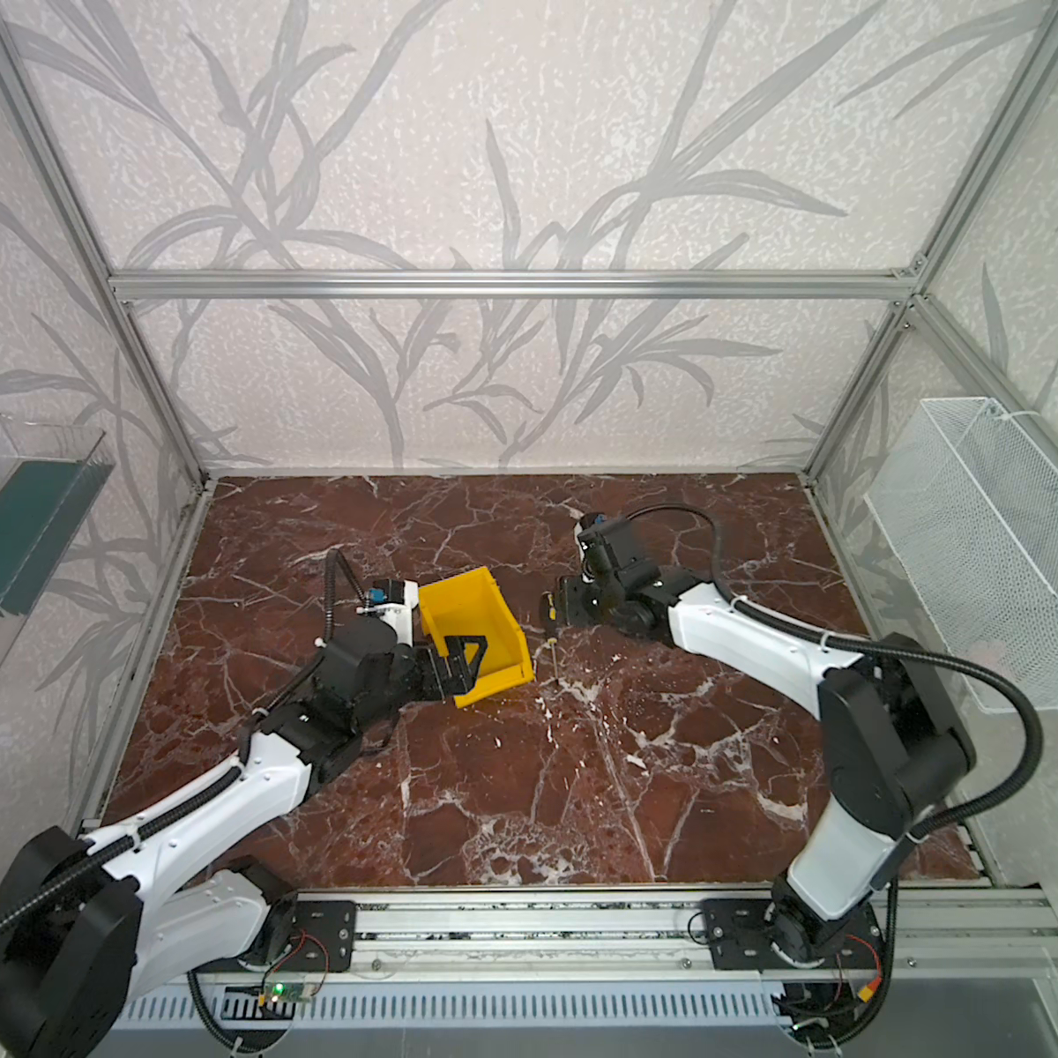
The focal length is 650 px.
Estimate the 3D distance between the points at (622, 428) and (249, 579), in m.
0.719
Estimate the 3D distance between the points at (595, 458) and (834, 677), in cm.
81.8
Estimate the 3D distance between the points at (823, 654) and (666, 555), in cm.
60.3
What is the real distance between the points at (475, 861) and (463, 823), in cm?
4.8
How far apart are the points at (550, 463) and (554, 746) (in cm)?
56.8
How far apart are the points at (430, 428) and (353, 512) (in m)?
0.211
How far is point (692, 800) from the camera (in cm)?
85.7
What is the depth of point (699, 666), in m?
0.982
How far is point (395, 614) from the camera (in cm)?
75.6
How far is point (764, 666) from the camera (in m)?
0.565
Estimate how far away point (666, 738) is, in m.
0.912
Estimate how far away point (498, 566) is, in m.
1.106
